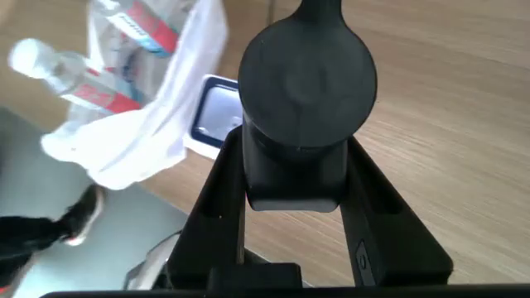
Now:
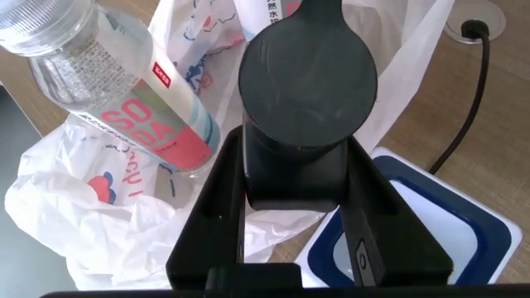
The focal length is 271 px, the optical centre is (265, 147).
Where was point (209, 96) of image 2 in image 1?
[135, 79]
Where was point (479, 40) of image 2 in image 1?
out of view
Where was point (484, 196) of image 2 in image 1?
hidden
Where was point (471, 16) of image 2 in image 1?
out of view
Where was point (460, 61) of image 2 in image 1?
[263, 12]
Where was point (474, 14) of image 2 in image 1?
out of view
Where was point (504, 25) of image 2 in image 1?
out of view
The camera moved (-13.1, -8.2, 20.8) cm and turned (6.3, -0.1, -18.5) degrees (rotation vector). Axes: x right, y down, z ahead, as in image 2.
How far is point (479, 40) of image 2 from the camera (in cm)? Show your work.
In image 1: out of view, so can't triangulate
Depth ≈ 26.9 cm
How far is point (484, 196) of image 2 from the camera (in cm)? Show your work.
In image 1: hidden, so can't triangulate
Depth ≈ 22.1 cm
